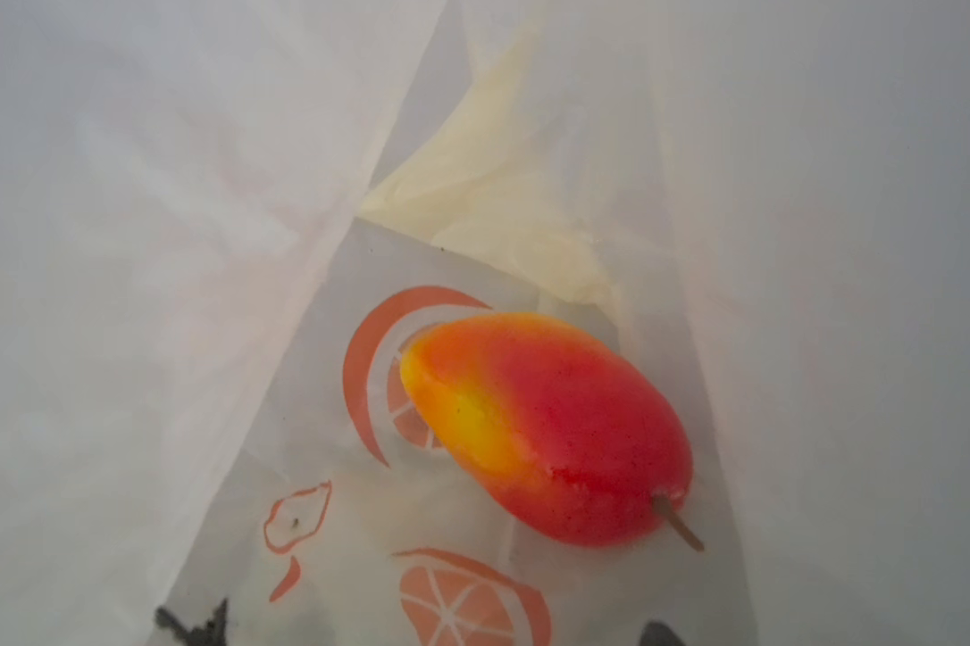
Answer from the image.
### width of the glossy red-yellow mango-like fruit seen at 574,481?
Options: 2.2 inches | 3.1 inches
2.2 inches

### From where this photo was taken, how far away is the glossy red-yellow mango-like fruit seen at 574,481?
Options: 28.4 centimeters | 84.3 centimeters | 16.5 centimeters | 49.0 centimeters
16.5 centimeters

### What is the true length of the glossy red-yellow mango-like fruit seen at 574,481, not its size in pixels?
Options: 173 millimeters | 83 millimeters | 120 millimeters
83 millimeters

